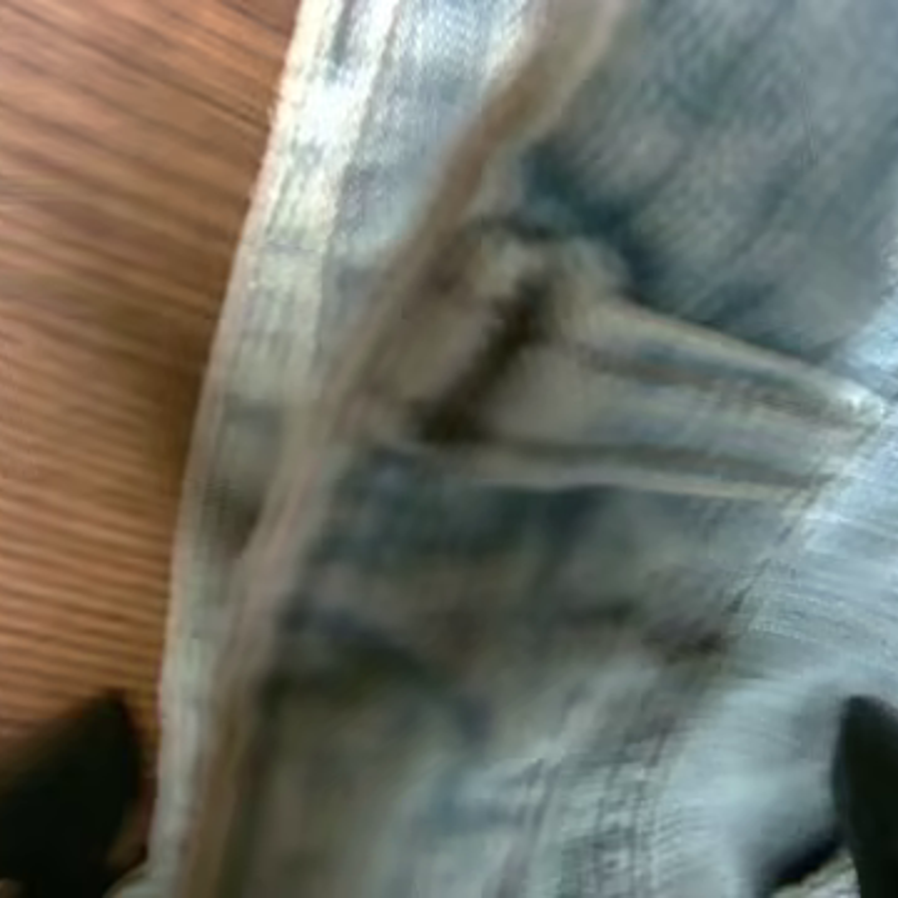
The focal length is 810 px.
Input: Before grasping the denim, does the gripper need to go left? Return a boolean.
Output: False
Input: how far ahead along the gripper direction is the denim
Output: About 3.5 cm.
